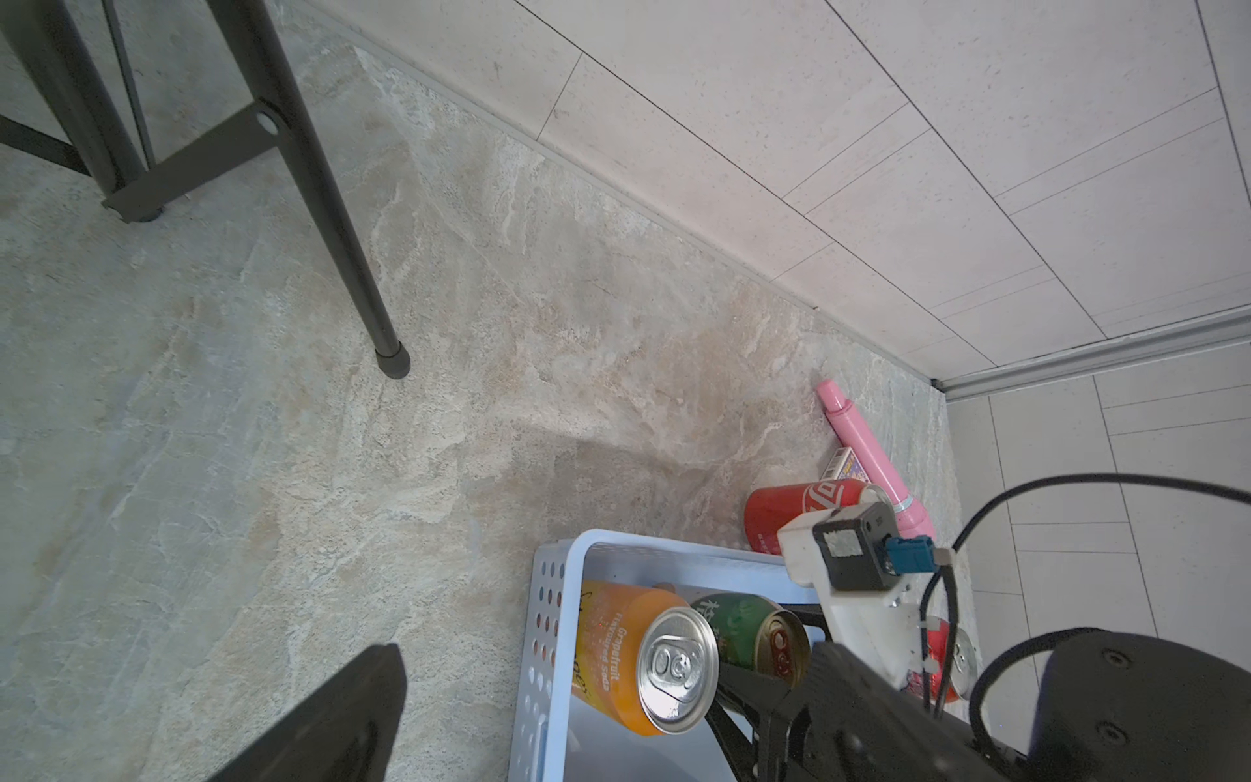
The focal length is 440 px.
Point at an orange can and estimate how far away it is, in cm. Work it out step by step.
Position in the image: (645, 650)
Edge pixels: (575, 652), (718, 670)
Apparent size = √((718 - 575)² + (670 - 652)²) = 144 px
True size ≈ 7.4 cm
Depth = focal length · true size / apparent size = 440 · 7.4 / 144 = 22.6 cm
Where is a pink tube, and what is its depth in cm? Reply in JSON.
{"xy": [849, 425], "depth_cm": 50.8}
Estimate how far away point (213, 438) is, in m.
0.226
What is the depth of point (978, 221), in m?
0.438
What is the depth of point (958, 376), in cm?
73.4
